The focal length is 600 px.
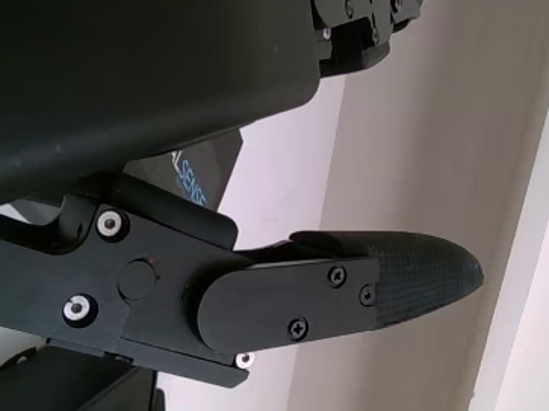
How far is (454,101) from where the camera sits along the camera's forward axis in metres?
0.495

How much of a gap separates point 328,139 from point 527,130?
160mm

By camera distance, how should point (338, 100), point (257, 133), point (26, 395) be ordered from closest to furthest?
point (26, 395) < point (257, 133) < point (338, 100)

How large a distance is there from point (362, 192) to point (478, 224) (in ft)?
0.337

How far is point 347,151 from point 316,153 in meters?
0.049

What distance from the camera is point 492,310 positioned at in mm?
502

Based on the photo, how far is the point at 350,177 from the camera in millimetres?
532

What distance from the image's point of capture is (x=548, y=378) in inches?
21.52

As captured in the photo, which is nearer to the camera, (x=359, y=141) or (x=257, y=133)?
(x=257, y=133)

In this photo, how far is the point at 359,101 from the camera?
51.7 centimetres

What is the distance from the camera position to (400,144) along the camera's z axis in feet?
1.687

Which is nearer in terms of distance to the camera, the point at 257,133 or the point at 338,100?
the point at 257,133

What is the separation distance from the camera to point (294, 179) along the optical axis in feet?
1.479

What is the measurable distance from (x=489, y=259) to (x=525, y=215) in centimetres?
5.3

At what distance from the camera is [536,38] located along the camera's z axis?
0.469 metres

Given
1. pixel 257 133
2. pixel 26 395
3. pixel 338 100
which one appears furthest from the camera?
pixel 338 100

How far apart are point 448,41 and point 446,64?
0.059 feet

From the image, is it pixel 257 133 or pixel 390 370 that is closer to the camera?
pixel 257 133

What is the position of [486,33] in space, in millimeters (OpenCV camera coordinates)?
(169, -137, 480)

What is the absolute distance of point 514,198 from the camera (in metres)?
0.493

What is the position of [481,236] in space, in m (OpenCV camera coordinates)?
(0.177, 0.027, 0.508)

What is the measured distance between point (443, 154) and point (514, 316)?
0.150 meters

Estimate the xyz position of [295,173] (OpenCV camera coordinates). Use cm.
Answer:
(1.6, -2.4, 45.2)
